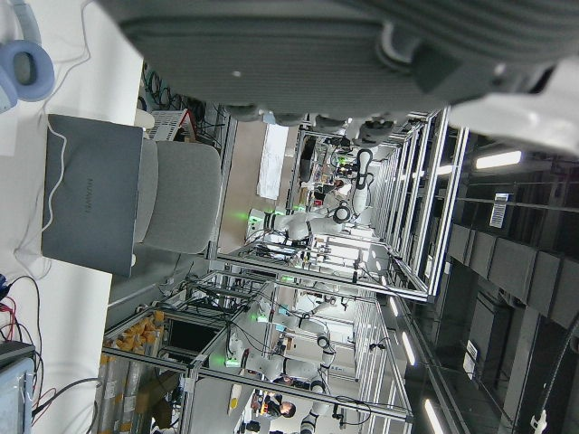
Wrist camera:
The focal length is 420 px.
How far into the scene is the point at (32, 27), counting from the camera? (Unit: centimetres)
77 centimetres
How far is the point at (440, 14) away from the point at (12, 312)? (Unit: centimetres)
102 centimetres
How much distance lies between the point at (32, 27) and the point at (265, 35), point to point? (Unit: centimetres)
89 centimetres
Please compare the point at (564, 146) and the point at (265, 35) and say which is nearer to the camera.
the point at (265, 35)
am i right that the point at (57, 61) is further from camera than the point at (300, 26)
yep
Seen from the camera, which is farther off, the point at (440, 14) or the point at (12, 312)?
the point at (12, 312)
